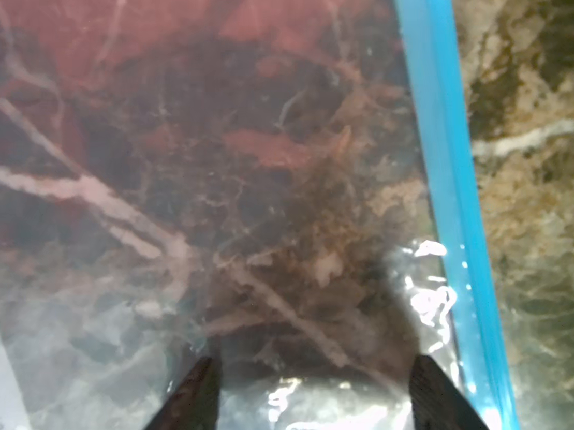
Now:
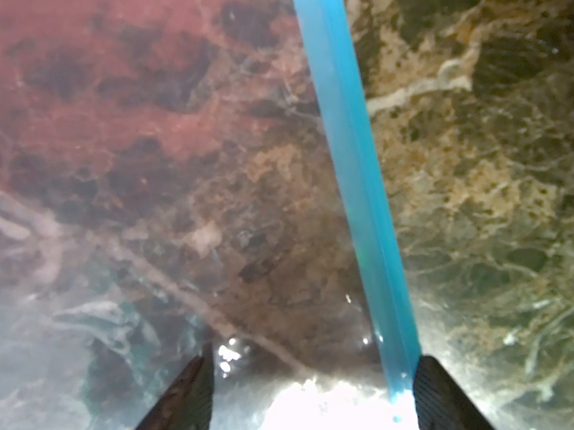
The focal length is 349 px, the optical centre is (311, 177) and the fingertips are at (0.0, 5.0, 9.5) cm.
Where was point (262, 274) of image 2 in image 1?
[380, 307]
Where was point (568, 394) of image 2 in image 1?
out of view
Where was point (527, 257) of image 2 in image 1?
out of view
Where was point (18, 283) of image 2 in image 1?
[147, 299]
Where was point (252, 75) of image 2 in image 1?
[385, 111]
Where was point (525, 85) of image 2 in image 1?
out of view
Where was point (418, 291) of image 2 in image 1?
[539, 336]
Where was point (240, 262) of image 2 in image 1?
[359, 294]
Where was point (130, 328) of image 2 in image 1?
[250, 350]
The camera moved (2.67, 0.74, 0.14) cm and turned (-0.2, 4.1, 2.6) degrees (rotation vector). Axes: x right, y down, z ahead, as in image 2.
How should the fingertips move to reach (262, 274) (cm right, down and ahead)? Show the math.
Match in image 1: (380, 307)
Lens distortion: small
Corrected for the turn = (380, 307) rotated by (0.2, -4.1, -2.6) degrees = (360, 301)
Parallax in x = 360 - 262 = 98 px
Pixels from centre = 360 - 311 = 49 px
Depth = (focal length × move right - pixels from centre × move ahead) / parallax = (349 × 2.67 - 49 × 0.14) / 98 = (931.83 - 6.86) / 98 = 924.97 / 98 = 9.4 cm
Right of the camera = (x - centre x) × depth / focal length = (262 - 311) × 9.4 / 349 = -1.3 cm
Down from the camera = (y - centre y) × depth / focal length = (274 - 177) × 9.4 / 349 = 2.6 cm
From the fingertips = (right, down, depth) - fingertips = (-1.3, 2.6, 9.4) - (0.0, 5.0, 9.5) = (-1.3, -2.4, -0.1) cm
Between the fingers? no
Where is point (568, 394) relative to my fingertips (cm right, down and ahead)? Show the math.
Match in image 1: out of view, so can't triangulate
Depth by eye ≈ 10.2 cm
Right of the camera ≈ 7.5 cm
Down from the camera ≈ 6.0 cm
From the fingertips = (right, down, depth) - fingertips = (7.5, 6.0, 10.2) - (0.0, 5.0, 9.5) = (7.5, 1.0, 0.7) cm
Between the fingers? no
